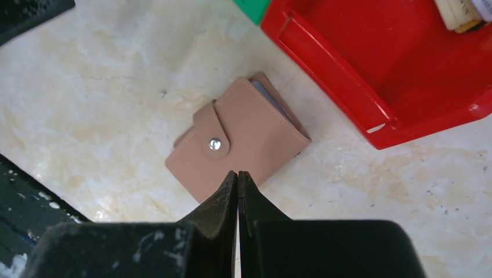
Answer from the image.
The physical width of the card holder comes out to 7.8 centimeters.
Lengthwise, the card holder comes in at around 11.1 centimeters.
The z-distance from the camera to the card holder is 20.1 centimeters.
